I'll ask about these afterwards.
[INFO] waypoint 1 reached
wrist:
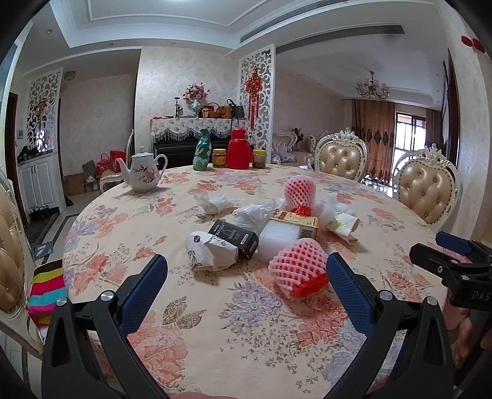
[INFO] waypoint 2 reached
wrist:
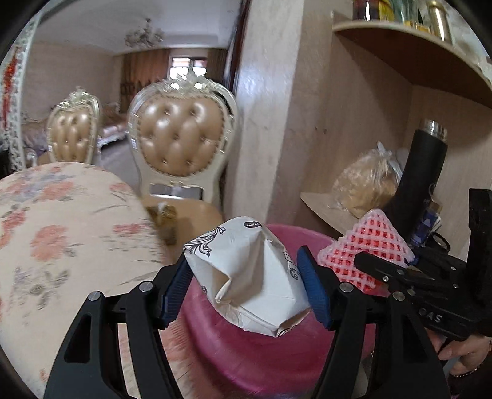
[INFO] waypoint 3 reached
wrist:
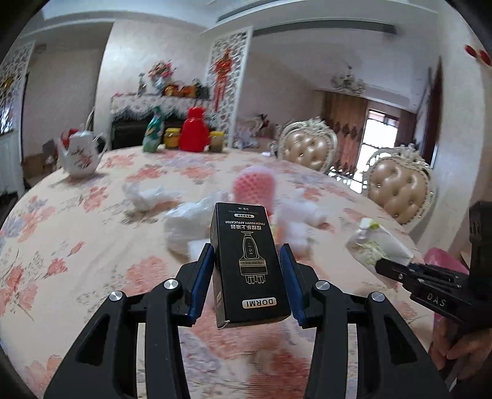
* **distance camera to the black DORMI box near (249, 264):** 11 cm
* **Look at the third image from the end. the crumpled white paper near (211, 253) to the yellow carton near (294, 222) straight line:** 17 cm
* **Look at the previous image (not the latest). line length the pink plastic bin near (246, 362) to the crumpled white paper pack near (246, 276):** 9 cm
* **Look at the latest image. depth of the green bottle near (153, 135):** 78 cm
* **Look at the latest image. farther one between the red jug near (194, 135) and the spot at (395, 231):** the red jug near (194, 135)
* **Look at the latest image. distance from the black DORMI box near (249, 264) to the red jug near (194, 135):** 92 cm
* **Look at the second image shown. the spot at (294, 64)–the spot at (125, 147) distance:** 430 cm
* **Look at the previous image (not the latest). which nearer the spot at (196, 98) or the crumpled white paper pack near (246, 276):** the crumpled white paper pack near (246, 276)
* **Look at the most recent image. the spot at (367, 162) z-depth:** 106 cm
